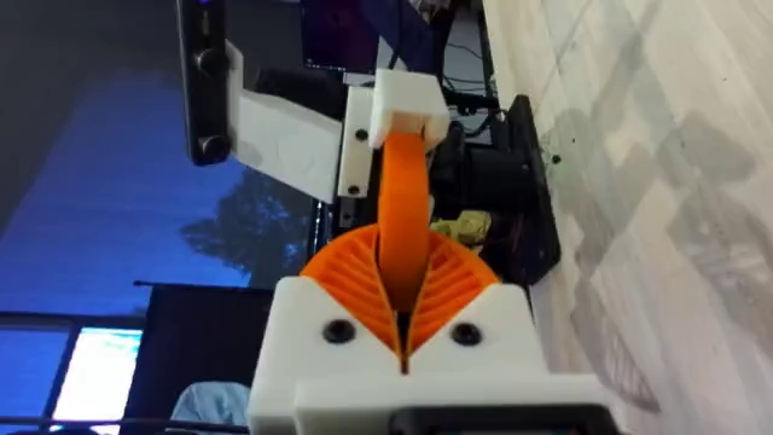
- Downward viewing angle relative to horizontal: 6 deg
